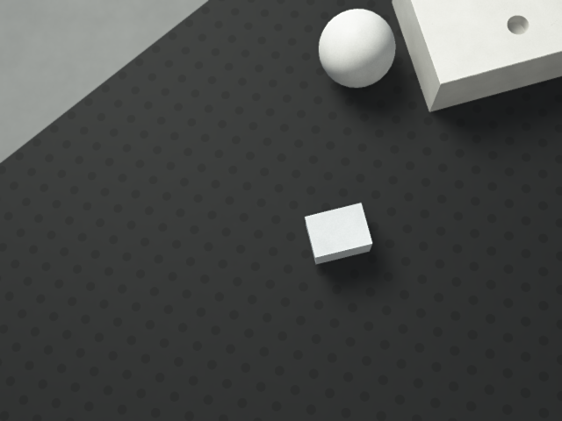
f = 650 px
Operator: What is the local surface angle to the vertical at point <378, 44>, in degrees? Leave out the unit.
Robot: 53
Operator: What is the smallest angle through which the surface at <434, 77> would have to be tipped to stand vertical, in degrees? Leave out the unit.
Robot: 2
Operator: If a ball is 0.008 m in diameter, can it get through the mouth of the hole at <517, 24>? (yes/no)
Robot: yes
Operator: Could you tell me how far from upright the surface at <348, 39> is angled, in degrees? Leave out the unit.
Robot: 69
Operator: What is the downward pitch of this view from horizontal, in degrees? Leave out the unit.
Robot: 76
